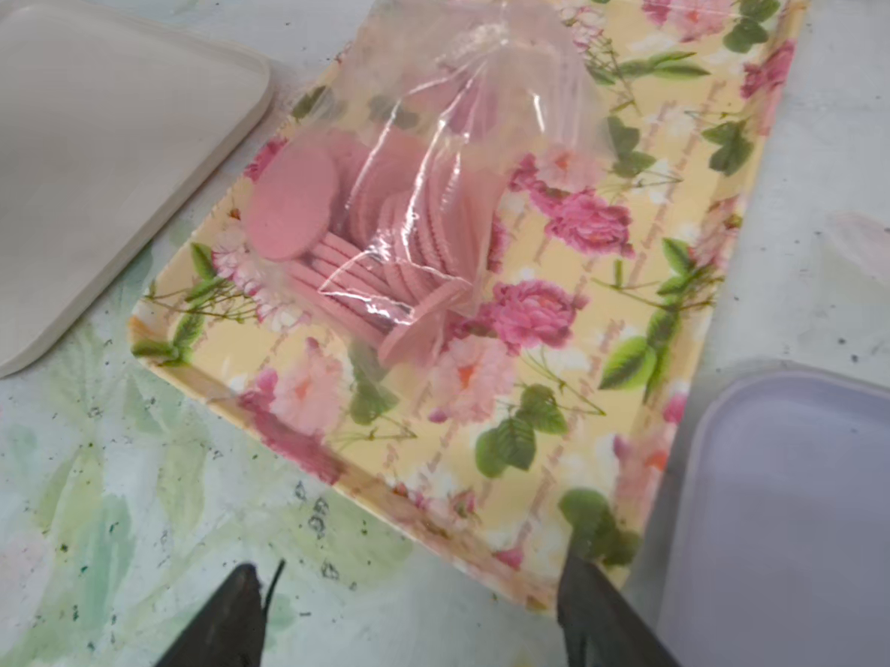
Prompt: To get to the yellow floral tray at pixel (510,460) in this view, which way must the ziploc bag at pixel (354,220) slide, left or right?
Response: Right

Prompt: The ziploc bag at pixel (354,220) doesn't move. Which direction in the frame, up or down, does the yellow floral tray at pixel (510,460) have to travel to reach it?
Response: Up

